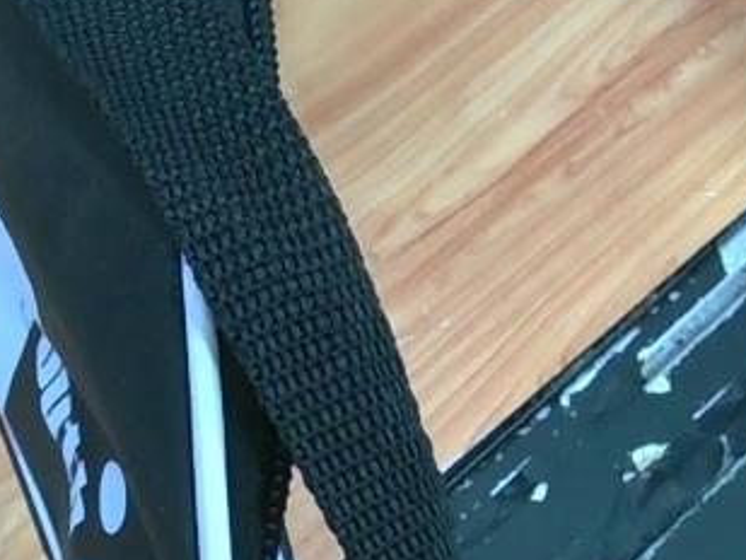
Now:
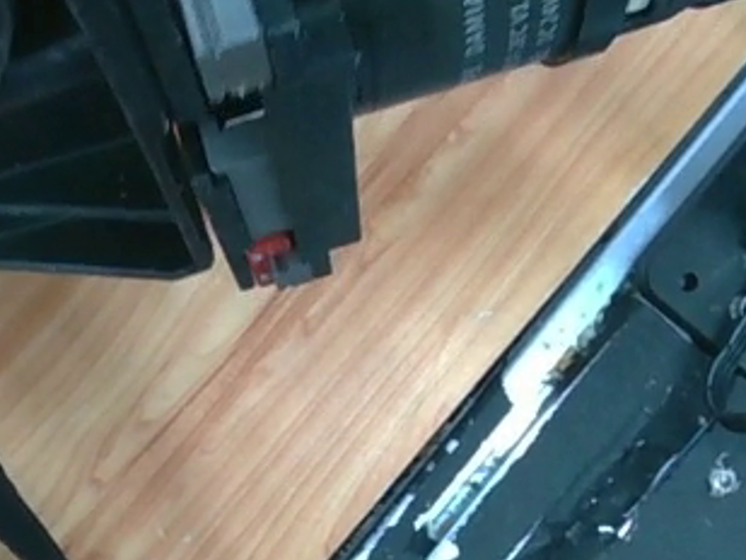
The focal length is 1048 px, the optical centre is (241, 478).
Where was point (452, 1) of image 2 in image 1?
moved
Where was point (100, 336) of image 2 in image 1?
[396, 133]
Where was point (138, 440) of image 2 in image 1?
[415, 228]
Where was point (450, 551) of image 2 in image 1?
[663, 385]
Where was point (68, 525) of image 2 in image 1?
hidden
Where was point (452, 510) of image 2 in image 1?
[669, 350]
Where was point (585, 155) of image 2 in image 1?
out of view
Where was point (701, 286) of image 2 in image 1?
out of view
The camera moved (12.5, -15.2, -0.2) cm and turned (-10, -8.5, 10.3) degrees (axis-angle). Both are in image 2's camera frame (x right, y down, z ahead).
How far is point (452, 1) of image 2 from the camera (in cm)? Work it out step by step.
Same point in image 1: it moved, so can't triangulate
Estimated depth: about 12.7 cm
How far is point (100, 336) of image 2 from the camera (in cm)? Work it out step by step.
Same point in image 1: (396, 133)
Lens distortion: small
Corrected for the turn = (396, 133) rotated by (10, 8.5, -10.3) degrees = (489, -139)
Disparity in y = -139 - 336 = -475 px
Pixels from centre = -139 - 478 = -617 px
Depth = (focal length * move down - pixels from centre * move ahead) / disparity = (1048 * (-15.2) - (-617) * (-0.2)) / (-475) = (-15929.6 - 123.4) / (-475) = -16053 / (-475) = 33.8 cm
